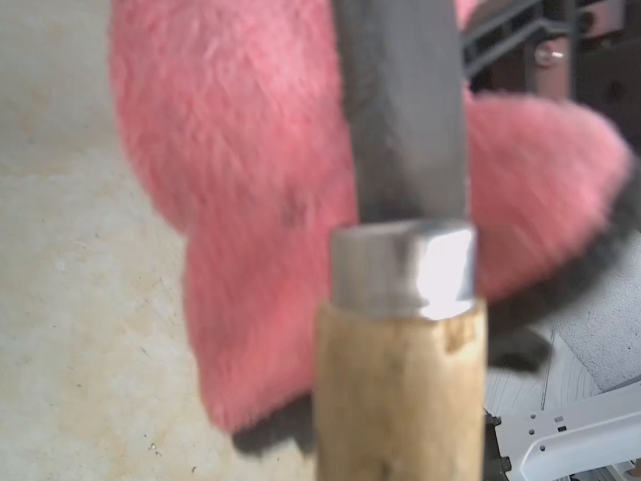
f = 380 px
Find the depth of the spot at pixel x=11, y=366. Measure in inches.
It's about 11.4 in away.
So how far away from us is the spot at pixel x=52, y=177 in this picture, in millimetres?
I'd say 396 mm.
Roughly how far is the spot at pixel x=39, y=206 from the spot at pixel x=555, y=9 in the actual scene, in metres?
It comes to 0.404 m.
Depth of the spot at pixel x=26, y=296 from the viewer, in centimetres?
Estimated at 32.2 cm.
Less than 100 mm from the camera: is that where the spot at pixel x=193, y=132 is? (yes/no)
yes
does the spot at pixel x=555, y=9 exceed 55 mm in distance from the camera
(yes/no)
yes
